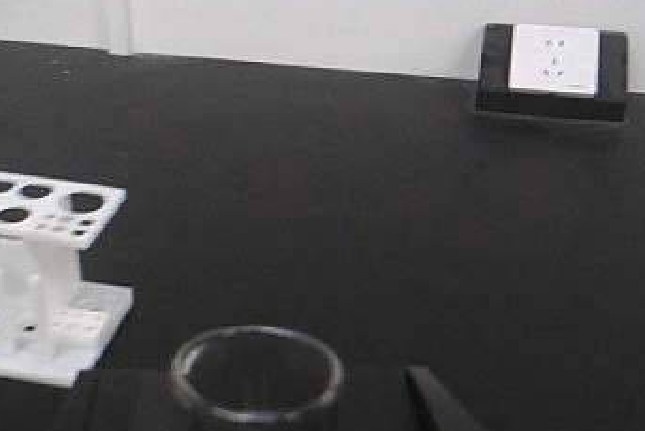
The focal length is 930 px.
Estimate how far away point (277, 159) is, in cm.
88.9
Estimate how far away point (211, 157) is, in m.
0.895
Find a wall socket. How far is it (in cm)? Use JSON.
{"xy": [555, 59], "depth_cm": 97.8}
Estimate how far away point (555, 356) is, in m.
0.623
